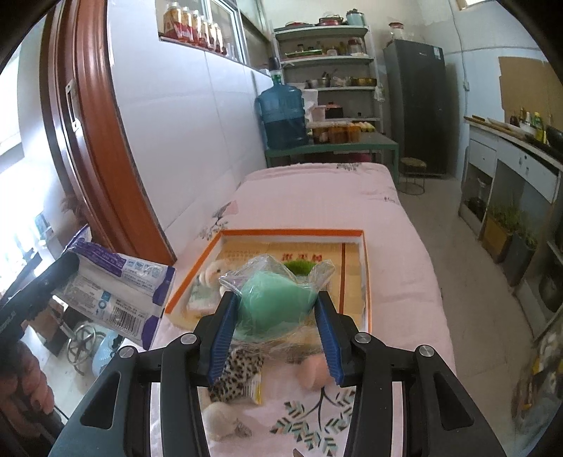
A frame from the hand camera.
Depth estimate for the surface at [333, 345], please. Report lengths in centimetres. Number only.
7.7
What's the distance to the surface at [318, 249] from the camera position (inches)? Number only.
15.9
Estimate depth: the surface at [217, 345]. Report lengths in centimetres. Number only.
7.7
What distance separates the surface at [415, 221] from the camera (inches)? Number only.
51.6
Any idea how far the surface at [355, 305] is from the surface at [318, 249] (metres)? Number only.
0.144
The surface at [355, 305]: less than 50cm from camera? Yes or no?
Yes.
